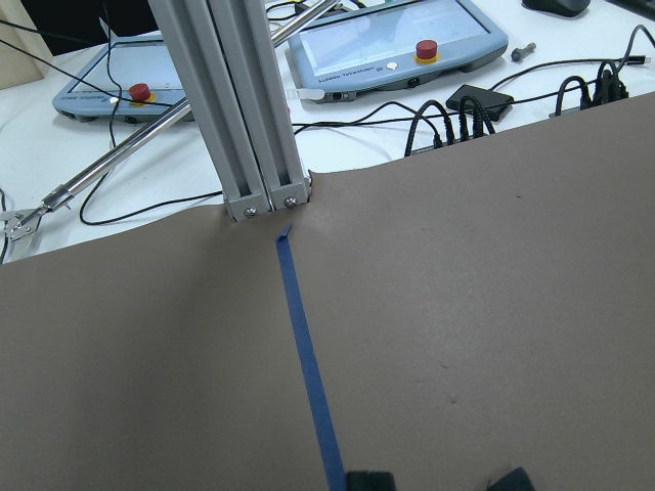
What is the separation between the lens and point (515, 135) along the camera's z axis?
414 millimetres

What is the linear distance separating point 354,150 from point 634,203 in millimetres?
332

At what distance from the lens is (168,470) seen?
26.4 centimetres

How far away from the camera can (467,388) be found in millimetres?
272

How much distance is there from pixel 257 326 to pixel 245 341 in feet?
0.041

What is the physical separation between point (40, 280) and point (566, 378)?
1.251ft

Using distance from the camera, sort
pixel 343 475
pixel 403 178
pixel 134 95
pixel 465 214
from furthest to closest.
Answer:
pixel 134 95, pixel 403 178, pixel 465 214, pixel 343 475

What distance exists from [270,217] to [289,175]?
39 millimetres

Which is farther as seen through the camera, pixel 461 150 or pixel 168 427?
pixel 461 150

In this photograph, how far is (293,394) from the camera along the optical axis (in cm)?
28.4

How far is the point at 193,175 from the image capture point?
2.017 feet

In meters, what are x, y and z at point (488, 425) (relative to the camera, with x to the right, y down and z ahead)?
(0.087, 0.099, 0.257)

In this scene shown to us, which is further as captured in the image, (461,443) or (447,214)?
(447,214)

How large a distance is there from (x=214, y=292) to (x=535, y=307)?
219 mm

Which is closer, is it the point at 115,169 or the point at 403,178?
the point at 403,178

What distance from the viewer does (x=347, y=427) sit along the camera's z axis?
0.876ft

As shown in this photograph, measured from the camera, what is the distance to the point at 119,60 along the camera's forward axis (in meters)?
0.796

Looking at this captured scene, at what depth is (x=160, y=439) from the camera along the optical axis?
0.907ft

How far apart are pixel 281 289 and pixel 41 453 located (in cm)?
17.5

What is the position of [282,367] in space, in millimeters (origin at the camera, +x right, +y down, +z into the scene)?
(-29, 78, 296)

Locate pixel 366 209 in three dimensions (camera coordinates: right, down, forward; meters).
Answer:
(0.030, -0.028, 0.378)

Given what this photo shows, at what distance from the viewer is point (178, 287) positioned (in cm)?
35.0

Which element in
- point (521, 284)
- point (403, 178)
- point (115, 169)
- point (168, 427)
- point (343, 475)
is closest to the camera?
point (343, 475)
